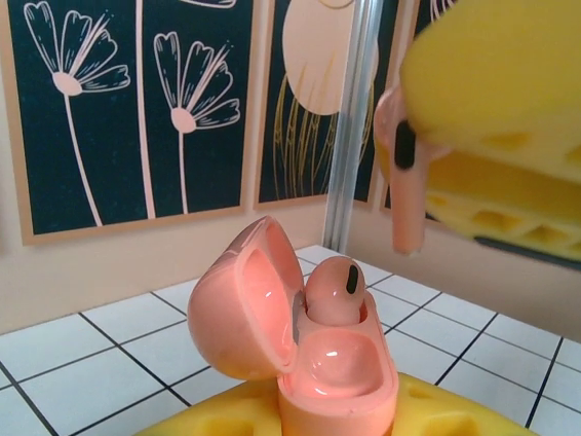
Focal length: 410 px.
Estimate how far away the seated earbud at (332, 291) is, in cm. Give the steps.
Physical size ~ 1.4 cm
Endpoints: (305, 291), (364, 291)
Size in pixels = 364 - 305 = 59 px
Distance = focal length * physical size / size in pixels = 410 * 1.4 / 59 = 9.7 cm
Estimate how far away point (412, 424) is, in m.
0.067
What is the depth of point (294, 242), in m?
0.841
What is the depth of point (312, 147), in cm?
79.9
